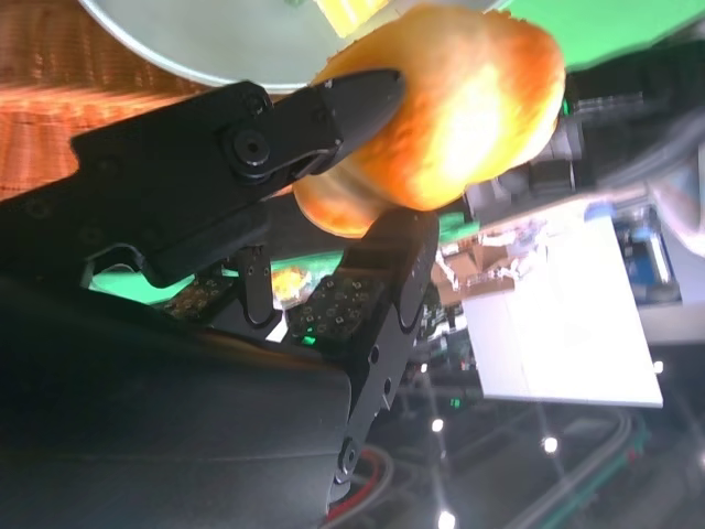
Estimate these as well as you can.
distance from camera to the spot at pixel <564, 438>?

About 3924 mm.

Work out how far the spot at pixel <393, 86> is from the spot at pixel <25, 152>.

About 355 mm.

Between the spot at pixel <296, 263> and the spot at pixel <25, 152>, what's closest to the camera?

The spot at pixel <25, 152>.

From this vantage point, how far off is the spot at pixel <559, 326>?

About 2178 mm.

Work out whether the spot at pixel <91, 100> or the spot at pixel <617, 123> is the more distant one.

The spot at pixel <617, 123>.

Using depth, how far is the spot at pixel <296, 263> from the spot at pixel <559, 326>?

About 1669 mm.

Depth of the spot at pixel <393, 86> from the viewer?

About 97 mm.

